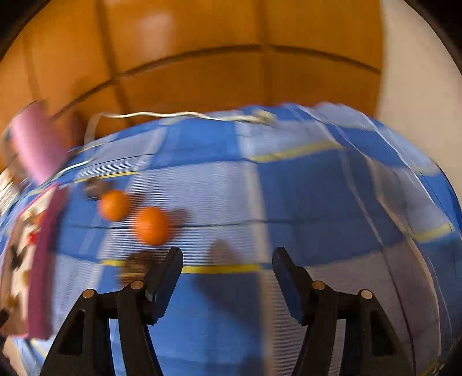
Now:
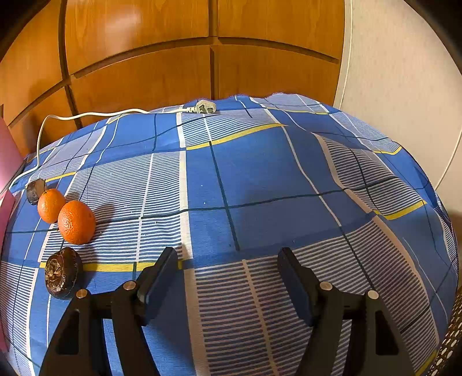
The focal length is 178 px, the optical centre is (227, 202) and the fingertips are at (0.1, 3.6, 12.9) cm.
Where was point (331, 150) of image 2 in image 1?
[379, 172]
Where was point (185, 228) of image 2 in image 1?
[260, 237]
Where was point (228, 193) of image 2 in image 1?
[292, 207]
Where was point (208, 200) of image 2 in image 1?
[277, 213]
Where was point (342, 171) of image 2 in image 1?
[387, 192]
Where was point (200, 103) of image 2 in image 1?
[256, 112]
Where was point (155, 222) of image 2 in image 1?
[230, 230]
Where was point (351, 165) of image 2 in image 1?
[395, 187]
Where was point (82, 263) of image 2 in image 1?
[157, 264]
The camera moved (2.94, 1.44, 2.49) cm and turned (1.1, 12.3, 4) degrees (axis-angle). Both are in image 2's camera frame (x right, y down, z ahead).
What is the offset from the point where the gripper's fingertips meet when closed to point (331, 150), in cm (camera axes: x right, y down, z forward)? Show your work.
Same point in image 1: (379, 172)
Lens distortion: too large to triangulate
Estimated depth ≈ 18.5 cm
Right of the camera ≈ 12.8 cm
Down from the camera ≈ -6.3 cm
Offset = (right, down, depth) - fingertips = (12.8, -6.3, 18.5) - (0.1, 3.6, 12.9) = (12.7, -9.9, 5.6) cm
Would closing now pinch that exact spot? no
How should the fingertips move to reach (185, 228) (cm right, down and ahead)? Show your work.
Same point in image 1: (260, 237)
Lens distortion: small
Without the rotation = (260, 237) rotated by (-1.1, -12.3, -4) degrees = (224, 239)
Parallax in x = 224 - 185 = 39 px
Pixels from centre = 224 - 227 = -3 px
Depth = (focal length * move right - pixels from centre * move ahead) / parallax = (178 * 2.94 - (-3) * 2.49) / 39 = (523.32 - (-7.47)) / 39 = 530.79 / 39 = 13.6 cm
Right of the camera = (x - centre x) * depth / focal length = (185 - 227) * 13.6 / 178 = -3.2 cm
Down from the camera = (y - centre y) * depth / focal length = (228 - 202) * 13.6 / 178 = 2.0 cm
Offset = (right, down, depth) - fingertips = (-3.2, 2.0, 13.6) - (0.1, 3.6, 12.9) = (-3.3, -1.6, 0.7) cm
Would closing now pinch that exact spot? maybe
